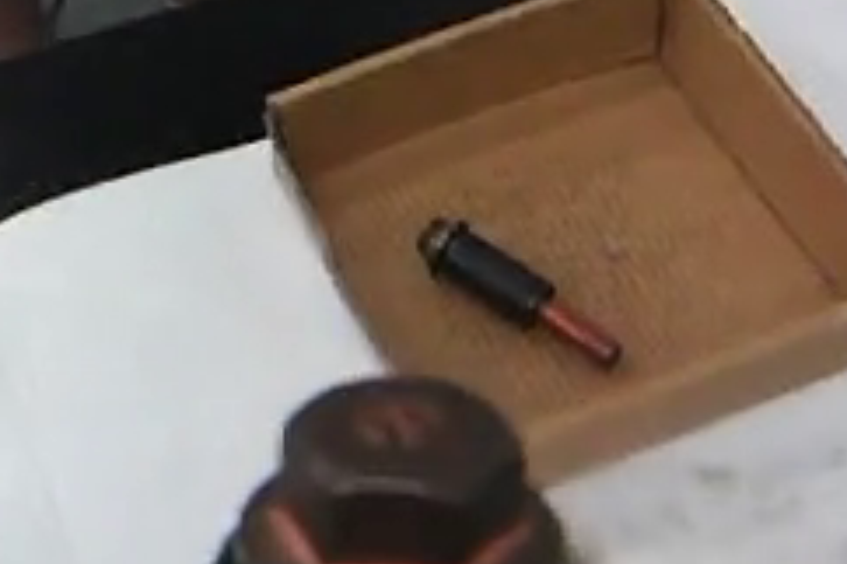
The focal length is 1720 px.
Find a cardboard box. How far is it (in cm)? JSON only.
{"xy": [596, 124], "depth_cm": 61.1}
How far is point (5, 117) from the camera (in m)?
0.62
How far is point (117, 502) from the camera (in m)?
0.52
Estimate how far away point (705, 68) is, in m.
0.60
